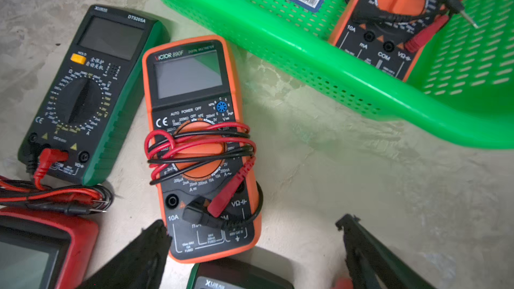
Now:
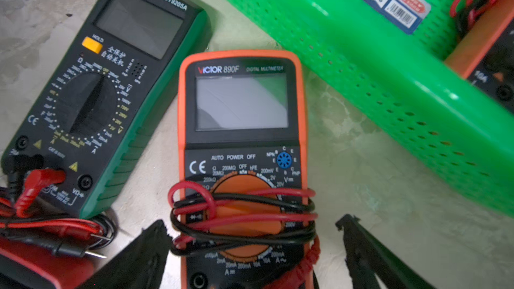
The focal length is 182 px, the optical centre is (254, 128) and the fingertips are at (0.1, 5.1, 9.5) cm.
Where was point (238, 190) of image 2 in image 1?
[191, 130]
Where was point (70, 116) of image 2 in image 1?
[67, 112]
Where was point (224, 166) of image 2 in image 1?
[180, 118]
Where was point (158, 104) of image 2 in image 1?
[133, 93]
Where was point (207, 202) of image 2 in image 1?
[169, 140]
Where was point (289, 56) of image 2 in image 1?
[217, 38]
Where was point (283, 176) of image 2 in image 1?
[221, 117]
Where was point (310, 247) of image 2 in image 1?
[247, 160]
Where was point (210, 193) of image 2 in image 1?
[171, 135]
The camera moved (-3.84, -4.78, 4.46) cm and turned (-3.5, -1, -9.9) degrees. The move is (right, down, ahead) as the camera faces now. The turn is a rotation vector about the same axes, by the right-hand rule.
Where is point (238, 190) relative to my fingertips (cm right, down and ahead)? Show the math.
In image 1: (191, 130)
Lens distortion: small
Without the rotation = (191, 130) rotated by (3.5, 1, 9.9) degrees = (196, 108)
Disparity in y = 108 - 190 = -82 px
Pixels from centre = 108 - 128 = -20 px
Depth = (focal length · move down - pixels from centre · move ahead) / disparity = (182 · (-4.78) - (-20) · 4.46) / (-82) = (-869.96 - (-89.2)) / (-82) = -780.76 / (-82) = 9.5 cm
Right of the camera ≈ -0.8 cm
Down from the camera ≈ 3.0 cm
From the fingertips = (right, down, depth) - fingertips = (-0.8, 3.0, 9.5) - (0.1, 5.1, 9.5) = (-0.9, -2.1, 0.0) cm
Would the fingertips close on that exact spot? no
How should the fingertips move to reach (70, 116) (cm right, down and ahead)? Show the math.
In image 1: (67, 112)
Lens distortion: small
Without the rotation = (67, 112) rotated by (3.5, 1, 9.9) degrees = (78, 70)
Disparity in y = 70 - 116 = -46 px
Pixels from centre = 70 - 128 = -58 px
Depth = (focal length · move down - pixels from centre · move ahead) / disparity = (182 · (-4.78) - (-58) · 4.46) / (-46) = (-869.96 - (-258.68)) / (-46) = -611.28 / (-46) = 13.3 cm
Right of the camera = (x - centre x) · depth / focal length = (70 - 254) · 13.3 / 182 = -13.4 cm
Down from the camera = (y - centre y) · depth / focal length = (116 - 128) · 13.3 / 182 = -0.9 cm
From the fingertips = (right, down, depth) - fingertips = (-13.4, -0.9, 13.3) - (0.1, 5.1, 9.5) = (-13.5, -6.0, 3.8) cm
Would the fingertips close on that exact spot? no
